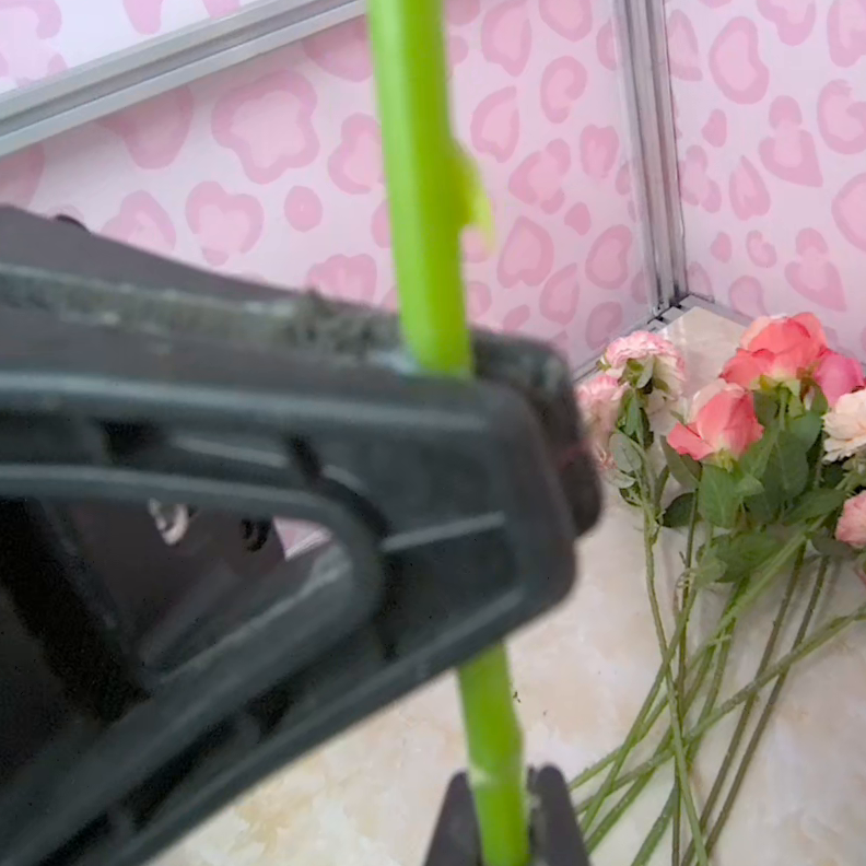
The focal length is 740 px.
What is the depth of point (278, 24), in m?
0.547
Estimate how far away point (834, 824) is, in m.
0.408
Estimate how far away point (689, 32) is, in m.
0.712
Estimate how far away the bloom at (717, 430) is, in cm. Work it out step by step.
Actual span ≈ 6.4 cm
Edges: (696, 458), (749, 392)
Apparent span = √((749 - 696)² + (458 - 392)²) = 85 px
Distance from the camera = focal length × actual span / apparent span = 740 × 6.4 / 85 = 55.7 cm
